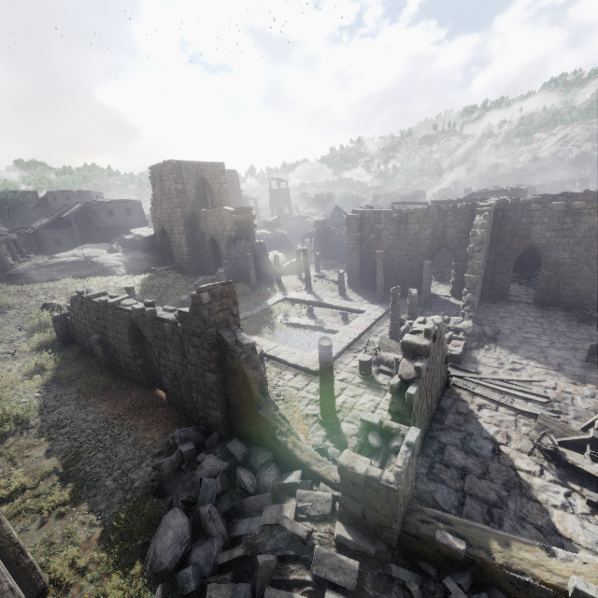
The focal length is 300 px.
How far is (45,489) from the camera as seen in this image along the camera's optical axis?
8.63 meters

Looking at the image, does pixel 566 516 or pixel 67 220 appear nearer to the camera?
pixel 566 516

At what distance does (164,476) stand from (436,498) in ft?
25.3

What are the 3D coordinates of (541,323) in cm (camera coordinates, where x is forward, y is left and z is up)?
(1770, -1436, -147)

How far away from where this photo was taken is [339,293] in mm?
25781

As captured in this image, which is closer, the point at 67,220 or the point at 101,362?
the point at 101,362

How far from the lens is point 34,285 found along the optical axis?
79.8ft

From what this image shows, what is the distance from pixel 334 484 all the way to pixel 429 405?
13.9 ft

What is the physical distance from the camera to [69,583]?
6367mm

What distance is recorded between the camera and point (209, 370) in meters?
9.02

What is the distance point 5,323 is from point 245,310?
15315mm

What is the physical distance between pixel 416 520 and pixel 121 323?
12.4m

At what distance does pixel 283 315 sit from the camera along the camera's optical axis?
22.9m

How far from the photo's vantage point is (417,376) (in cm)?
800

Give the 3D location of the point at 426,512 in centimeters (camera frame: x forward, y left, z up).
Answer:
(673, -287, -481)

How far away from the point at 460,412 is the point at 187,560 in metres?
9.77

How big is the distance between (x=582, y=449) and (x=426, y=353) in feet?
19.5

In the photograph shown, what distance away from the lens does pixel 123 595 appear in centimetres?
611

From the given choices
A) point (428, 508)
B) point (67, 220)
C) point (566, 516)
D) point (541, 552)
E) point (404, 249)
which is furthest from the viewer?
point (67, 220)

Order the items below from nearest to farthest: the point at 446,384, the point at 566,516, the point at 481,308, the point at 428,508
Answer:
the point at 428,508, the point at 566,516, the point at 446,384, the point at 481,308

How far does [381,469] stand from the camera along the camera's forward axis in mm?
6453

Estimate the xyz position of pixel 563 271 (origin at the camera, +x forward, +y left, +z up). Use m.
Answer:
(18.94, -16.78, 1.75)

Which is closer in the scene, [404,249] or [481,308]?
[481,308]
